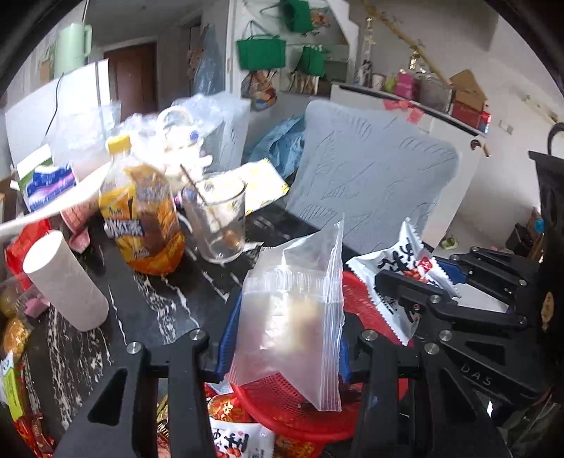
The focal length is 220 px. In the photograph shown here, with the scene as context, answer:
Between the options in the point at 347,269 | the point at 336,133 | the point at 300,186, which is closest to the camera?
the point at 347,269

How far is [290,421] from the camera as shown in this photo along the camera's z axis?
0.448 ft

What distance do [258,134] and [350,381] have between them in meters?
2.119

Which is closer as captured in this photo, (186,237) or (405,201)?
(186,237)

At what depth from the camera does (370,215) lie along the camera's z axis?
525 mm

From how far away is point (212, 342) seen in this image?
0.243 ft

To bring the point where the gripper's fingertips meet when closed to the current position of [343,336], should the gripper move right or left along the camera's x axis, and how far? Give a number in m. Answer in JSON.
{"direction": "right", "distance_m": 0.026}

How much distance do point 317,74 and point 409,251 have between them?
252.8 cm

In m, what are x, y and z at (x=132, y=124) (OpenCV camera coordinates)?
(-0.288, -0.221, 0.303)

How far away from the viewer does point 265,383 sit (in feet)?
0.581

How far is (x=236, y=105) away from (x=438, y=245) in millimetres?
1810

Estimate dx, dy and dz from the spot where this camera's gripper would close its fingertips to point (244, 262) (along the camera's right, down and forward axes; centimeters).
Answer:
(-5.5, 0.2, 18.6)

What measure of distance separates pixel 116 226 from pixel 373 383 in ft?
0.963

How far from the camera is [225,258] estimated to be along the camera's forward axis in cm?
31.1

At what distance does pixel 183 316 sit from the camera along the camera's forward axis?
24.2cm

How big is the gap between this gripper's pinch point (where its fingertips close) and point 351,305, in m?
0.134

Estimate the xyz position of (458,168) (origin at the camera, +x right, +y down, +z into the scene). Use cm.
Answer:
(41.2, -16.3, 35.6)

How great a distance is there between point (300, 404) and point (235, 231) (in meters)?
0.223

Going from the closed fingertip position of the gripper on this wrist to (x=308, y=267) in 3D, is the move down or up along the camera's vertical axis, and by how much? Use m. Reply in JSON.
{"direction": "up", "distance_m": 0.020}

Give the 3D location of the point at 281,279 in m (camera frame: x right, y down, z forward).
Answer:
(0.000, 0.019, 0.100)

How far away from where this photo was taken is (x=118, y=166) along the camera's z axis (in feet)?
0.617

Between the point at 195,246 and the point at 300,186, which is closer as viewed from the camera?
the point at 195,246

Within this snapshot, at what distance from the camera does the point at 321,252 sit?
0.109m

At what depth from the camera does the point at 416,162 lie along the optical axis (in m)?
0.435

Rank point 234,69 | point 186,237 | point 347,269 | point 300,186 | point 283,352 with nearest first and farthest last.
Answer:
point 283,352
point 347,269
point 186,237
point 300,186
point 234,69

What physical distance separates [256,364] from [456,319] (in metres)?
0.102

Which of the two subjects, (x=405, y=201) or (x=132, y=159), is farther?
(x=405, y=201)
